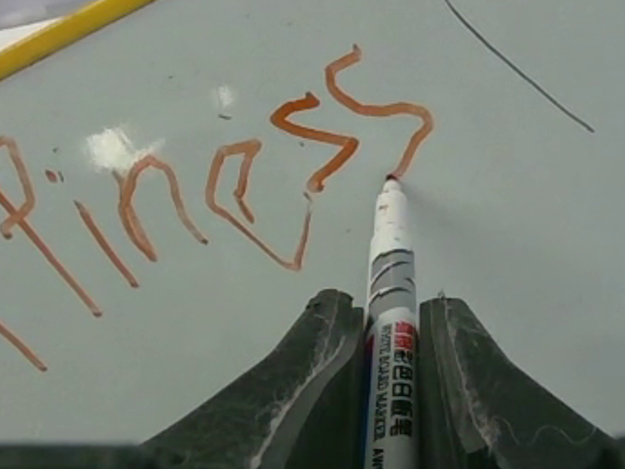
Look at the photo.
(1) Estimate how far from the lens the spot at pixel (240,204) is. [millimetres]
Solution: 211 millimetres
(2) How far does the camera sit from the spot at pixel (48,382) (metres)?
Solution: 0.237 metres
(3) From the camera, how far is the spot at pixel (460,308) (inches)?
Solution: 5.1 inches
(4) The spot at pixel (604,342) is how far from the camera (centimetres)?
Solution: 22.4 centimetres
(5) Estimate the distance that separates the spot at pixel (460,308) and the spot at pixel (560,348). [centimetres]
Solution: 10.9 centimetres
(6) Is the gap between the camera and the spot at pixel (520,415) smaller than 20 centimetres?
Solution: Yes
